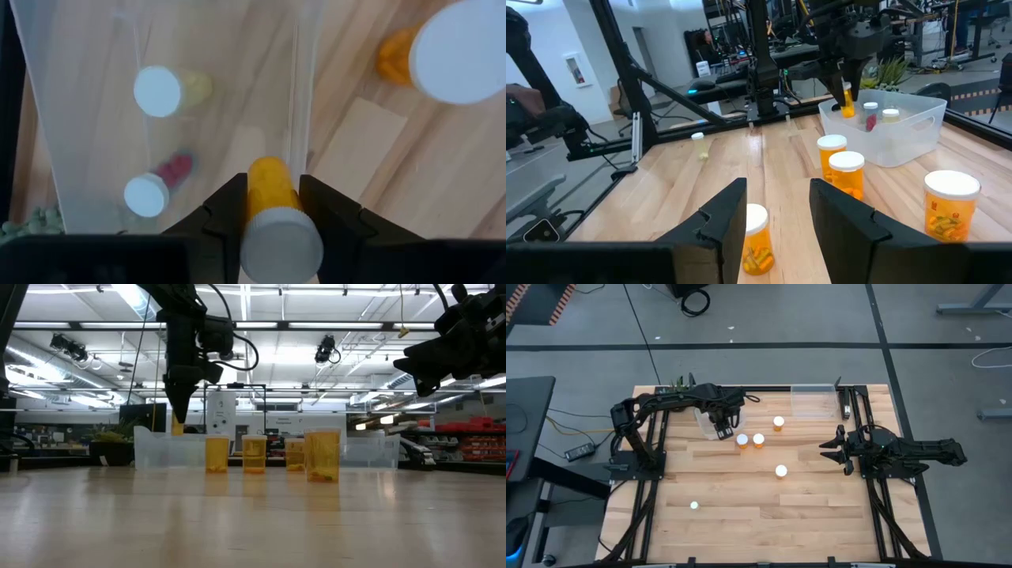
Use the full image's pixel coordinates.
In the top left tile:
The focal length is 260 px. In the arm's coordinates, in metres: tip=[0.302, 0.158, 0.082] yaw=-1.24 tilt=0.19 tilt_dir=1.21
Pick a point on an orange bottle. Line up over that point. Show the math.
Orange bottle: at (272, 209)
Spot straight below the gripper: (278, 188)
Offset right in the picture ≈ 0.000 m
Offset up in the picture ≈ 0.007 m (measured in the arm's xy plane; from this camera angle, the point appears below the landing spot)
Picture right, in the arm's axes = (cos(yaw), sin(yaw)) = (cos(-1.24), sin(-1.24)) = (0.325, -0.946)
Picture up, in the arm's axes = (-sin(yaw), cos(yaw)) = (0.946, 0.325)
Move = offset right · picture right + offset up · picture up = 0.000 · (0.325, -0.946) + 0.007 · (0.946, 0.325) = (0.007, 0.002) m
Goal = tip + move = (0.302, 0.158) + (0.007, 0.002) = (0.309, 0.160) m
Distance to move = √(0.007² + 0.002²) = 0.007 m
Already lined up (within 0.02 m)? 0.007 < 0.02, so yes
